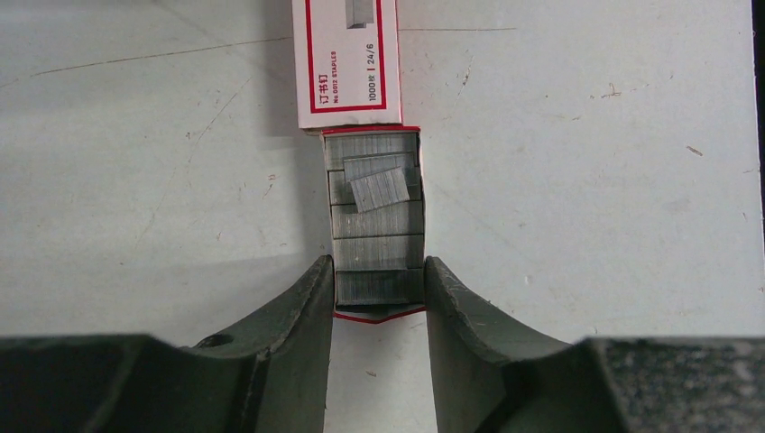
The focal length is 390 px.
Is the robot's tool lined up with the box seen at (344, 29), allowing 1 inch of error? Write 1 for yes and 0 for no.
0
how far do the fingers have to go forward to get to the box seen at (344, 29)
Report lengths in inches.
2.3
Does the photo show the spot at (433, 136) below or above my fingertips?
above
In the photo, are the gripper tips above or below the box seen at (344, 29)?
below
